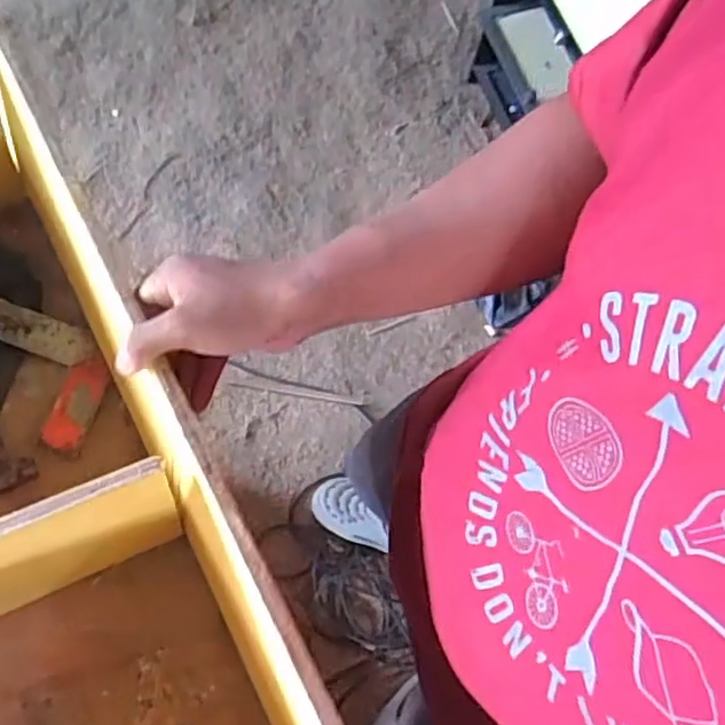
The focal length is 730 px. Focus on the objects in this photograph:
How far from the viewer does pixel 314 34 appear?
210.8cm

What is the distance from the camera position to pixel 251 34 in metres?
2.087

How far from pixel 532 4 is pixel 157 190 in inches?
39.34

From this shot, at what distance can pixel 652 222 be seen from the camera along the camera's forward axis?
0.936ft

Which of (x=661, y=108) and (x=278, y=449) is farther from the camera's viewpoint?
(x=278, y=449)

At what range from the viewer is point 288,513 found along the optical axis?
1.529m

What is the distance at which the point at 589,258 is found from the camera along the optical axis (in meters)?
0.317

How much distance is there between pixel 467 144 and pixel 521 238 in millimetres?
1645

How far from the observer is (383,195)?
1.950 meters

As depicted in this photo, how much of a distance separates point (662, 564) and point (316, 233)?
166.4 centimetres

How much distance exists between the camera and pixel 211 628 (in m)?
0.625

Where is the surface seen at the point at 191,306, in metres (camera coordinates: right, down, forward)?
(-0.109, -0.034, 0.460)

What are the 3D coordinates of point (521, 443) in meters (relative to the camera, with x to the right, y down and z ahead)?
(0.076, 0.041, 0.361)

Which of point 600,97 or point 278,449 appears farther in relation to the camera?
point 278,449

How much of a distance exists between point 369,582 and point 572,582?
121.0 centimetres

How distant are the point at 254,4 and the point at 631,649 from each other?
2177 mm

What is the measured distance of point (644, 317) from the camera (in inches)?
10.83

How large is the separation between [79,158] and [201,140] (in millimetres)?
315

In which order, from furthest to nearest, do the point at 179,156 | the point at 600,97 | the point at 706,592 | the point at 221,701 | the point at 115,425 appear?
the point at 179,156, the point at 115,425, the point at 221,701, the point at 600,97, the point at 706,592

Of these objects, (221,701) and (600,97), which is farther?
(221,701)

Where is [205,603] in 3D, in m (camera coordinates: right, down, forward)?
(-0.143, 0.218, 0.634)

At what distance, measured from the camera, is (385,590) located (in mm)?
1480

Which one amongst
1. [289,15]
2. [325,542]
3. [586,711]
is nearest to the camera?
[586,711]
